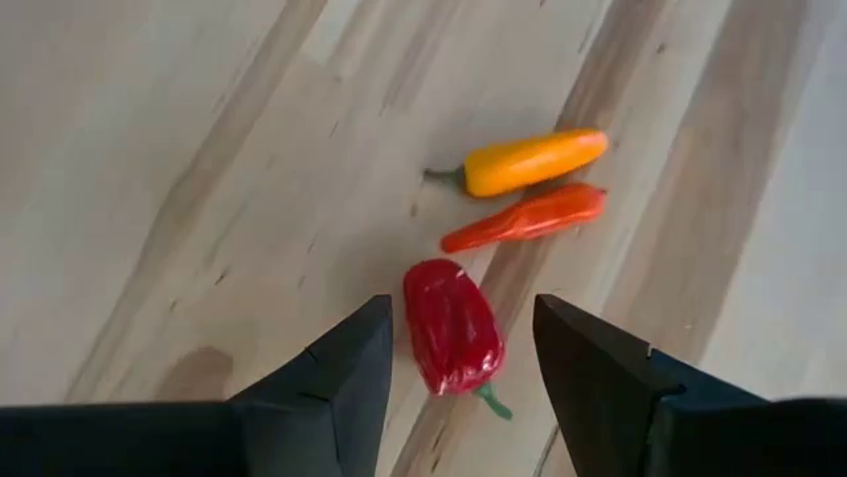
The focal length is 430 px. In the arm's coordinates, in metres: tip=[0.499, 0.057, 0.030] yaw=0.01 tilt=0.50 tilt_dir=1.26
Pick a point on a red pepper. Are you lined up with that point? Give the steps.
Red pepper: pixel (451, 326)
Where the gripper would land: (458, 309)
Error right in the image: about -0.002 m
Error up in the image: about -0.005 m
Image right, in the arm's axes = (cos(yaw), sin(yaw)) = (cos(0.01), sin(0.01)) = (1.000, 0.010)
Image up, in the arm's axes = (-sin(yaw), cos(yaw)) = (-0.010, 1.000)
Move = error right * image right + error up * image up = -0.002 * (1.000, 0.010) + (-0.005) * (-0.010, 1.000) = (-0.002, -0.005) m
Goal = tip + move = (0.499, 0.057) + (-0.002, -0.005) = (0.497, 0.052) m
Length of the move = sqrt((-0.002)^2 + (-0.005)^2) = 0.005 m
Lined up (within 0.02 m)? 0.005 < 0.02, so yes
